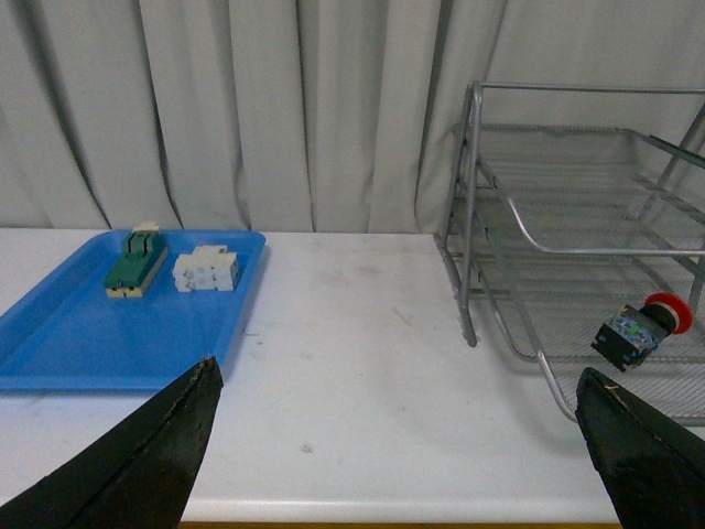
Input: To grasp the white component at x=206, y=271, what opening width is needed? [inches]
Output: around 3.2 inches
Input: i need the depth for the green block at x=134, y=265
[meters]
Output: around 0.586 meters
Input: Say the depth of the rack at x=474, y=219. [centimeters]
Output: around 50.9 centimeters
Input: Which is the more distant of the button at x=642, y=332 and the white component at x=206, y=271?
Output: the white component
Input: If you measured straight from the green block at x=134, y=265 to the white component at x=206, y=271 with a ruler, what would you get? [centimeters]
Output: around 10.4 centimeters
